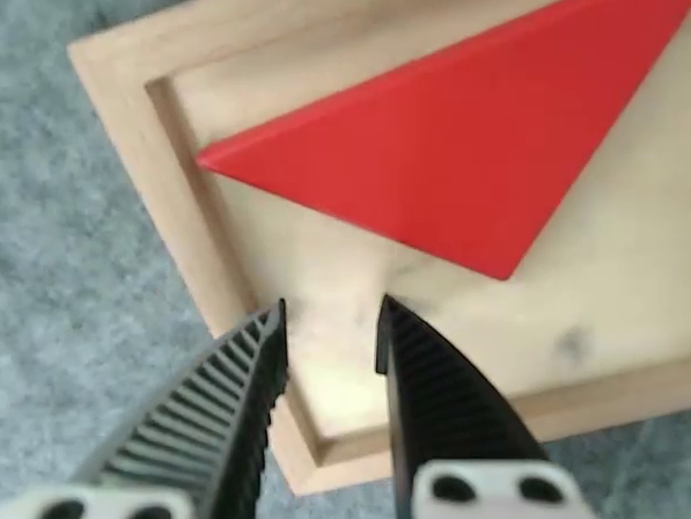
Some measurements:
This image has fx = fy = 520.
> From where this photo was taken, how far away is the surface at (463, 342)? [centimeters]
Around 13.2 cm.
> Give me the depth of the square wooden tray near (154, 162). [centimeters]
I'd say 10.1 cm.
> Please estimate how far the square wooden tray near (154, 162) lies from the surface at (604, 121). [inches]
Roughly 3.4 in.
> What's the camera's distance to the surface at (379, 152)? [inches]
It's roughly 4.0 in from the lens.
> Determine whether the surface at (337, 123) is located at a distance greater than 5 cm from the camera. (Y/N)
Y
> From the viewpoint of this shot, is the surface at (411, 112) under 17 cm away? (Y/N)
Y
